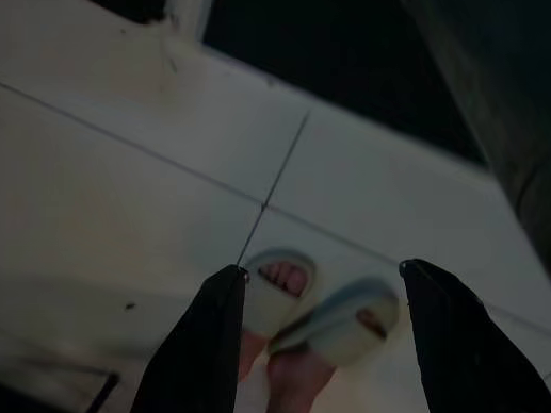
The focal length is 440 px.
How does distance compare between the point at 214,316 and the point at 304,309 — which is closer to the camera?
the point at 214,316

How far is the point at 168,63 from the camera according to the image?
2.357ft

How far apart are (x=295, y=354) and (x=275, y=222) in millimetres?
274

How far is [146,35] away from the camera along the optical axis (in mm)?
702

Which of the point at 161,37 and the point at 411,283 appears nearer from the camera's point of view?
the point at 411,283

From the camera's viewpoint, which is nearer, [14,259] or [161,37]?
[161,37]

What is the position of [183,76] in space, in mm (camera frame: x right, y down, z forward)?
(-151, -216, 722)

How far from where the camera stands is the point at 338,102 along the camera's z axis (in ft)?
2.21

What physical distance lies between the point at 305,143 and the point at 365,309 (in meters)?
0.33

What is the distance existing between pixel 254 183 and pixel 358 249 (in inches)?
8.72

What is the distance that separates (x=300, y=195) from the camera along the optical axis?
2.497 ft

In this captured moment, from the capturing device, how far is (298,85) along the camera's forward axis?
0.68m

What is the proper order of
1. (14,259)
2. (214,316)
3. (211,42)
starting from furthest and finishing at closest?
(14,259) → (211,42) → (214,316)

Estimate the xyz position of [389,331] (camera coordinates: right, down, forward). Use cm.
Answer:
(21.9, 24.0, 82.6)

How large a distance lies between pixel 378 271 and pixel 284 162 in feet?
0.87

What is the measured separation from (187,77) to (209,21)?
0.10 meters

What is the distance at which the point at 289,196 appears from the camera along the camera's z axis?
765mm

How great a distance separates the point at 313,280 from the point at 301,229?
109 mm

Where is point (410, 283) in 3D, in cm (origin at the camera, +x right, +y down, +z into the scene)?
(3.4, 1.9, 10.7)

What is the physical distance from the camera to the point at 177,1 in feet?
2.17

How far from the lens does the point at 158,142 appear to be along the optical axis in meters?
0.77

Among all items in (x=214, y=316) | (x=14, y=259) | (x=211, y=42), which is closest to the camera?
(x=214, y=316)

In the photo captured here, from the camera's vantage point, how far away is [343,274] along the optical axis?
0.80 meters
